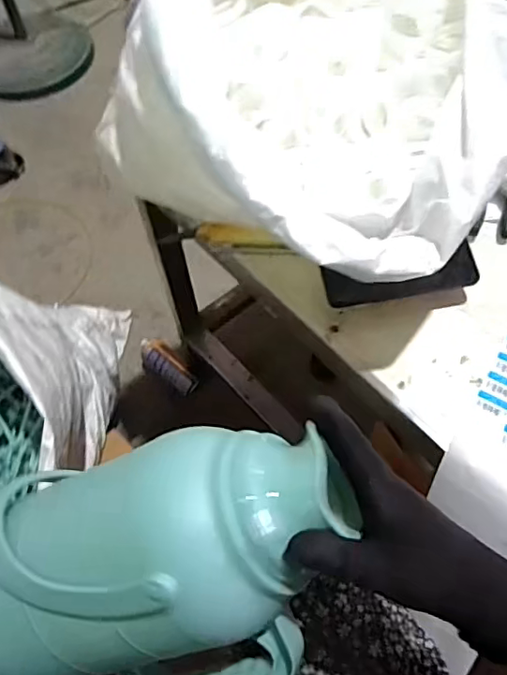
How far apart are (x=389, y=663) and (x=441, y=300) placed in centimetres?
37.5

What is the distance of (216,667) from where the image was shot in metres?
0.420

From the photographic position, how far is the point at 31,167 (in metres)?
1.621

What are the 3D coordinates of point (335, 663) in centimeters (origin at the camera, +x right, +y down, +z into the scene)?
(6.8, 27.2, 44.6)

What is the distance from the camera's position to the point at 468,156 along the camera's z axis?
0.495 metres

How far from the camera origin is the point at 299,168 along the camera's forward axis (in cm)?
58.3

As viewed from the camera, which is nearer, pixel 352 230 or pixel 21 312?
pixel 352 230

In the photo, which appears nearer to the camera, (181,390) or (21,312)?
(21,312)

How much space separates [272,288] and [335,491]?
13.35 inches

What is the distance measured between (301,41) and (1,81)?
1.330 metres

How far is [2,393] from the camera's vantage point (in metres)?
0.836

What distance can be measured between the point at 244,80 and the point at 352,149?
13.0 centimetres

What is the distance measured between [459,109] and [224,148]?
0.675 feet

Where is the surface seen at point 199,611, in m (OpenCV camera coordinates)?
(-0.032, 0.163, 0.321)

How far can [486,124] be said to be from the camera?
496mm

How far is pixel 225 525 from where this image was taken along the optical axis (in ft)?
1.068

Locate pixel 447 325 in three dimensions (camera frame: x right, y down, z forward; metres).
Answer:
(0.210, -0.011, 0.618)

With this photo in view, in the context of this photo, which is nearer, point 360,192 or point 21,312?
point 360,192

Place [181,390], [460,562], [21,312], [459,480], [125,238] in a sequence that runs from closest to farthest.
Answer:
1. [460,562]
2. [459,480]
3. [21,312]
4. [181,390]
5. [125,238]

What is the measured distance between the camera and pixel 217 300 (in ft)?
3.905

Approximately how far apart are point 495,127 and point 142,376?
878 millimetres

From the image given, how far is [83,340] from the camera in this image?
1.131m

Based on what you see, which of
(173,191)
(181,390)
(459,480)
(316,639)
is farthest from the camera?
(181,390)
